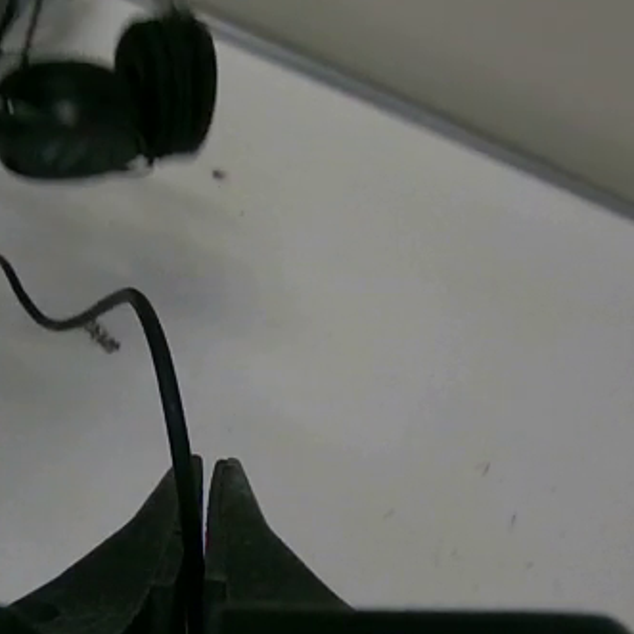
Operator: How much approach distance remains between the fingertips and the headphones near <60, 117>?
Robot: Approx. 21.1 cm.
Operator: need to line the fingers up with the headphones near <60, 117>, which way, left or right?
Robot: Left, that's it.
